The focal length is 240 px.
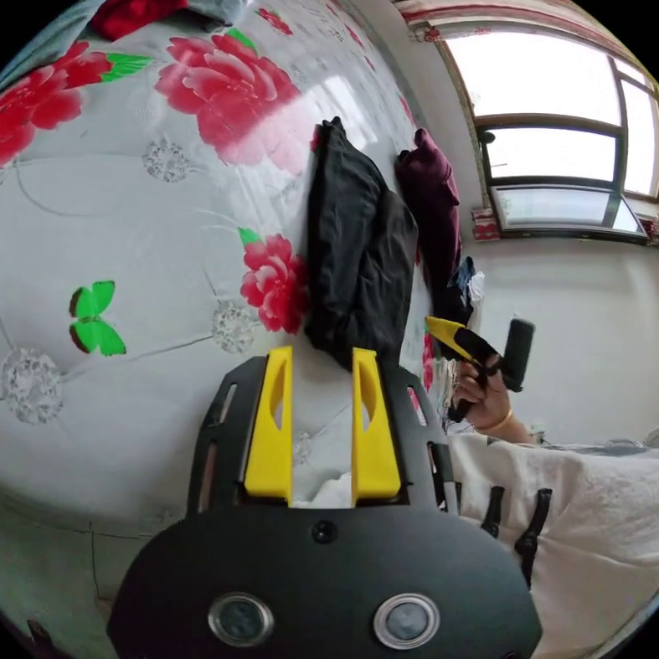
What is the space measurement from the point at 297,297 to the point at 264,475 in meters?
0.19

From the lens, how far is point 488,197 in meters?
1.90

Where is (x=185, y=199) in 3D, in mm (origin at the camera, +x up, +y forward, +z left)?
(98, 141, 105)

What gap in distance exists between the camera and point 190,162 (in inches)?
5.54

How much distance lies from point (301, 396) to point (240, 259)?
14.4 cm

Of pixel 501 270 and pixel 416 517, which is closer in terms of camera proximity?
pixel 416 517

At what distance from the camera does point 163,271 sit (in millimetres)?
130

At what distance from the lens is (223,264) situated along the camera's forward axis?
0.553 ft

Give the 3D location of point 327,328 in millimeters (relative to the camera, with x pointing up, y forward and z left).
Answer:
(1, 247, 2)

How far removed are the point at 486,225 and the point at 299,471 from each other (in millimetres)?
2647

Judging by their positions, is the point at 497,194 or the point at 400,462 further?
the point at 497,194

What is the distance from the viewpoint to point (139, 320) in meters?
0.12

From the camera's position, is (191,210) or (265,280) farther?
(265,280)

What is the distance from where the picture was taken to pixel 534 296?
1667 mm

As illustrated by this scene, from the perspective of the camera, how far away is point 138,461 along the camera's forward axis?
10.2cm

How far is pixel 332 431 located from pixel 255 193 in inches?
10.93

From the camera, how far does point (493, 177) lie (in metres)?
1.85

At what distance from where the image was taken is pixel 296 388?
22.9 centimetres

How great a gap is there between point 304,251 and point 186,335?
0.16 meters

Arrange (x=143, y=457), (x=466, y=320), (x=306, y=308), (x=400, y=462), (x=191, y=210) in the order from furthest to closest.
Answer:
(x=466, y=320) > (x=306, y=308) > (x=191, y=210) > (x=143, y=457) > (x=400, y=462)

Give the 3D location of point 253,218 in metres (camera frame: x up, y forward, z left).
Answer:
(0.100, 0.193, 0.067)

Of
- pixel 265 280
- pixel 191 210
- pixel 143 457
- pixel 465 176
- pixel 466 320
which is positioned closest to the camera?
pixel 143 457

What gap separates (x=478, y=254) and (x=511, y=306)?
71.9 centimetres
